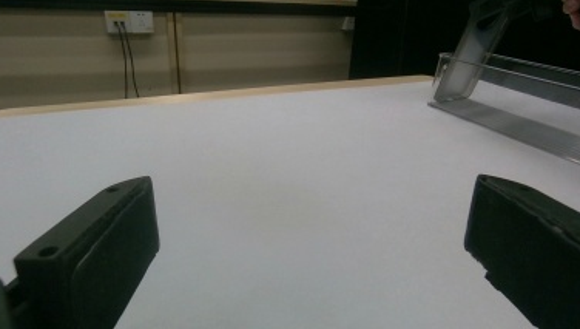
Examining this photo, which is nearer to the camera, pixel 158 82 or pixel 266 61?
pixel 158 82

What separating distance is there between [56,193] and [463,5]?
1415 millimetres

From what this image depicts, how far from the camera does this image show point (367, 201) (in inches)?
10.69

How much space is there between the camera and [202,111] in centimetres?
40.3

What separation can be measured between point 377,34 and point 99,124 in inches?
53.67

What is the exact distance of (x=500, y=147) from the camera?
15.29 inches

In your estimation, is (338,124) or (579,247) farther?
(338,124)

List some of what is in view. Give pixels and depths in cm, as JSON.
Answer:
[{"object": "case", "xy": [472, 56], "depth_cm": 47.5}]

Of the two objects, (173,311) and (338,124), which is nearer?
(173,311)

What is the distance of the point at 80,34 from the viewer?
1.206 meters

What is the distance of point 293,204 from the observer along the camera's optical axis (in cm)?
25.9

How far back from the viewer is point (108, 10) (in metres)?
1.180

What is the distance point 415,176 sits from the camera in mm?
313

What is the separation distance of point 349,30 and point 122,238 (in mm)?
1946

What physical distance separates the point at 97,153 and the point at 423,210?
286 millimetres

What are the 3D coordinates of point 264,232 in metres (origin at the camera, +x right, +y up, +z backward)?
(-0.017, -0.046, -0.228)

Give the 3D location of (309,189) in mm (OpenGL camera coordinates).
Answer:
(16, -21, -279)

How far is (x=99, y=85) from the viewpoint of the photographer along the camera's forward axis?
4.312ft
